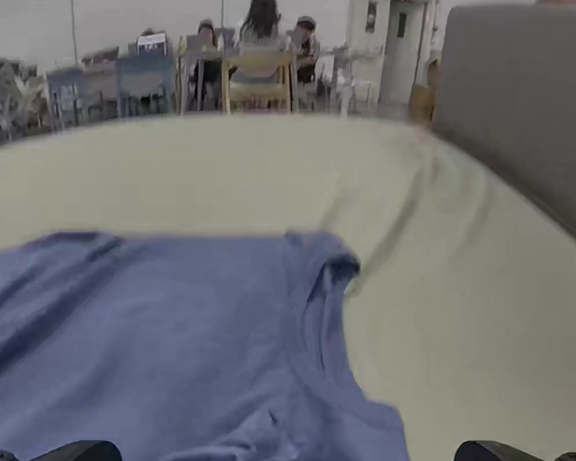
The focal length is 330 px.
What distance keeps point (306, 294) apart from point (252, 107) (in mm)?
3109

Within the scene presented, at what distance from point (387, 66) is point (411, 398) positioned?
6504 mm

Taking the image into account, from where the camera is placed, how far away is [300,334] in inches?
11.31

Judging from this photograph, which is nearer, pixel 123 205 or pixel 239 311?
pixel 239 311

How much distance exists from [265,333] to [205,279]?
0.098 m

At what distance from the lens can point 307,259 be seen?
1.184 ft

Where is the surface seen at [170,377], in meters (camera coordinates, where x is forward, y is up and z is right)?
(0.240, -0.117, -0.097)

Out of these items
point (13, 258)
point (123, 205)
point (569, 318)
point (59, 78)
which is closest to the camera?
point (569, 318)

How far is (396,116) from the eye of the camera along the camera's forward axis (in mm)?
5259

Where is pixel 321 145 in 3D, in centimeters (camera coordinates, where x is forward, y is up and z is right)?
(87.9, 23.0, 8.8)

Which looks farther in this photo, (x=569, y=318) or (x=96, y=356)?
(x=569, y=318)

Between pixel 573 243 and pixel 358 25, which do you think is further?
pixel 358 25

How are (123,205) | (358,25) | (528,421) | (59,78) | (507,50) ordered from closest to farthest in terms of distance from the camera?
(528,421)
(123,205)
(507,50)
(59,78)
(358,25)

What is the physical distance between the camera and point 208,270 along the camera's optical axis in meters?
0.356

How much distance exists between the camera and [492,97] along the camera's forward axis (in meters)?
0.800

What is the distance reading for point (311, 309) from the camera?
12.29 inches

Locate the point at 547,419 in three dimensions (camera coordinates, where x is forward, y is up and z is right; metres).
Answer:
(0.212, -0.164, 0.252)

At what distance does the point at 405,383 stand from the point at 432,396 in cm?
2.8

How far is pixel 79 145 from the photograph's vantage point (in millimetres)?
958

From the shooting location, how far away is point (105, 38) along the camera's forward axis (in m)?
4.524

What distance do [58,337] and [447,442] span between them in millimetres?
372

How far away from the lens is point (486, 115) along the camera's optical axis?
2.738 feet

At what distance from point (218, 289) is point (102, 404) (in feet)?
0.530
